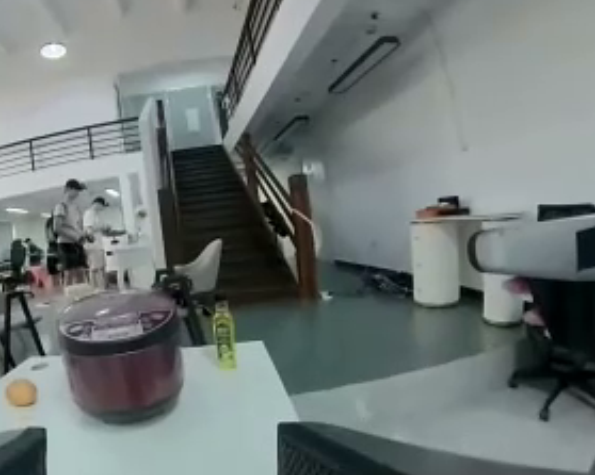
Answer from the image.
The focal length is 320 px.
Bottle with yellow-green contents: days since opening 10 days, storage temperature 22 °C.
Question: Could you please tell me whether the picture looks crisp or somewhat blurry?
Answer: Somewhat blurry

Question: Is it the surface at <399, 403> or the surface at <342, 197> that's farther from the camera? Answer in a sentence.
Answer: The surface at <342, 197> lies farther out.

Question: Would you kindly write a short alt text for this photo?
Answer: A white table with kitchen items stands in a large room with a dark staircase and people in the background.

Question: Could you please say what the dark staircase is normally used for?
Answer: Walking between floors

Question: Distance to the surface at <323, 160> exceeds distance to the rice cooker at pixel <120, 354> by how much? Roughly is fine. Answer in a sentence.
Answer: The surface at <323, 160> is farther by 17 ft.

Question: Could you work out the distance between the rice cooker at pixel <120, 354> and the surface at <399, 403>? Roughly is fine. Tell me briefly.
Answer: Estimated: 5 ft.

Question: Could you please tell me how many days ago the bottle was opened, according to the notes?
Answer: 10 days

